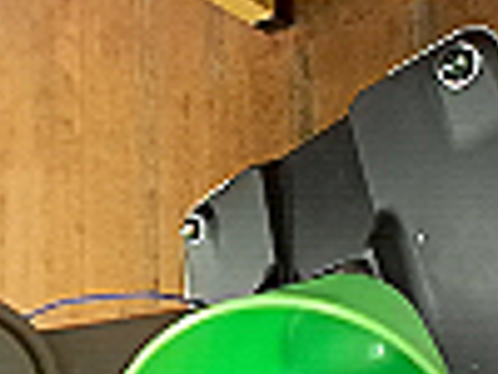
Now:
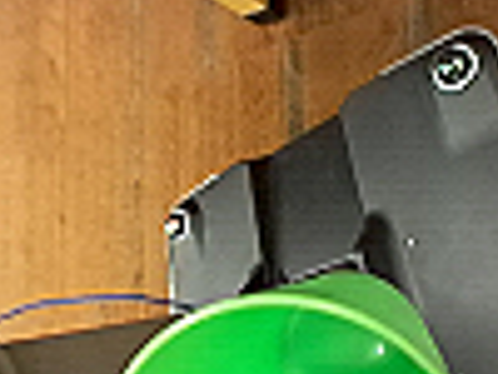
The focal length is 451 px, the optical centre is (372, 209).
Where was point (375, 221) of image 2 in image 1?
[385, 219]
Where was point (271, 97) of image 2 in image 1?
[281, 102]
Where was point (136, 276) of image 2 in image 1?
[154, 281]
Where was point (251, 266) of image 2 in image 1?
[266, 267]
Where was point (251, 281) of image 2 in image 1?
[266, 281]
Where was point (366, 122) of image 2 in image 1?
[373, 122]
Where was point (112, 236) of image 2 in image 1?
[128, 244]
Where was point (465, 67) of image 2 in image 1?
[469, 65]
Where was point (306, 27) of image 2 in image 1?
[313, 33]
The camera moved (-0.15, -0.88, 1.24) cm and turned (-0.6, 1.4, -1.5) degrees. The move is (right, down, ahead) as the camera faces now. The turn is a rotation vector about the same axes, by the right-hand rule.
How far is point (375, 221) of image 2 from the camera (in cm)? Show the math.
In image 1: (385, 219)
Lens distortion: small
With the camera's turn undone = (385, 219) rotated by (0.6, -1.4, 1.5) degrees = (374, 214)
Shift in y = 214 - 221 = -7 px, too small to triangulate
Depth by eye: about 55.1 cm
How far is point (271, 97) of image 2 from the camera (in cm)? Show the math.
In image 1: (281, 102)
Lens distortion: small
With the camera's turn undone = (281, 102) rotated by (0.6, -1.4, 1.5) degrees = (272, 94)
Shift in y = 94 - 97 = -3 px, too small to triangulate
Depth by eye: about 105.6 cm
